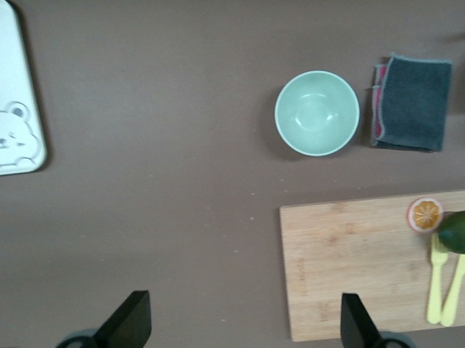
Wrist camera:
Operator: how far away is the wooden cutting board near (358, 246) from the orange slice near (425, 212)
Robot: ~12.0 cm
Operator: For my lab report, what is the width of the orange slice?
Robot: ~5.6 cm
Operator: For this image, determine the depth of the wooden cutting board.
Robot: ~53.4 cm
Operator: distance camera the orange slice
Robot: ~52.2 cm
